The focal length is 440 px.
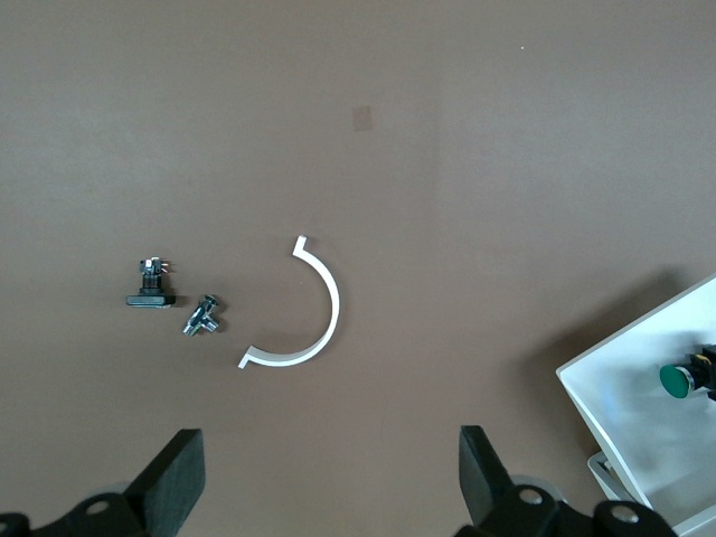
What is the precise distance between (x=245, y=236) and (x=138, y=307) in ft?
0.59

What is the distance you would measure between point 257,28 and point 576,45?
394 mm

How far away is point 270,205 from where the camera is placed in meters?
0.57

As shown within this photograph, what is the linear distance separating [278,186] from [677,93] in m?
0.52

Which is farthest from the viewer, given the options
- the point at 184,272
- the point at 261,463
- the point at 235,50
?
the point at 261,463

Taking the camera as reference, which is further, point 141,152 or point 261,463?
point 261,463

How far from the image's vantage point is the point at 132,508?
0.11 meters

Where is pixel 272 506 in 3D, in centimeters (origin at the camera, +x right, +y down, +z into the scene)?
(-13.2, 34.4, 63.6)

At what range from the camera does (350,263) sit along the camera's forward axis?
1.894 ft

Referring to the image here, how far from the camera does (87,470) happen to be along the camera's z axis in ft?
2.06

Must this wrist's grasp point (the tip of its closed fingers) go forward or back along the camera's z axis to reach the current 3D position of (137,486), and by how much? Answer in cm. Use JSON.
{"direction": "back", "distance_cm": 4.8}

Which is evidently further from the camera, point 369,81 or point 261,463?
point 261,463

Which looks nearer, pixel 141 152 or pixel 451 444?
pixel 141 152

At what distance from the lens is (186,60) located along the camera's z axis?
1.763 ft

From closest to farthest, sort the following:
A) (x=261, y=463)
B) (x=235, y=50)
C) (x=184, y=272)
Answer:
(x=235, y=50), (x=184, y=272), (x=261, y=463)

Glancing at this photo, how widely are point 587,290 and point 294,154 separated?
1.405 ft

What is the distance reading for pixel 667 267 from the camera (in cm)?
57.4

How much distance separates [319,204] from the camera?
56.5 cm

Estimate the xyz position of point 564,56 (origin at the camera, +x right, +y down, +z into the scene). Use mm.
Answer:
(251, -269, 532)

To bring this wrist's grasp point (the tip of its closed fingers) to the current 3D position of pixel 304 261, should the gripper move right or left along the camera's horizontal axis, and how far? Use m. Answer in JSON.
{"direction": "left", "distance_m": 0.065}

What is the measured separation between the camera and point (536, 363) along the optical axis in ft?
1.96

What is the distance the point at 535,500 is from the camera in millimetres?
102

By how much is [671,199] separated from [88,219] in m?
0.77

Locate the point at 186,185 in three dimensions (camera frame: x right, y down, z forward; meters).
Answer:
(-0.228, -0.115, 0.562)

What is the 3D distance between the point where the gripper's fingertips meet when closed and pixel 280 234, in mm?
434

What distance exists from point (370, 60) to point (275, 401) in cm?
46.9

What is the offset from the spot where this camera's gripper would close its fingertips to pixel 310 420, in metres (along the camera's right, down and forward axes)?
(-0.062, 0.146, 0.449)
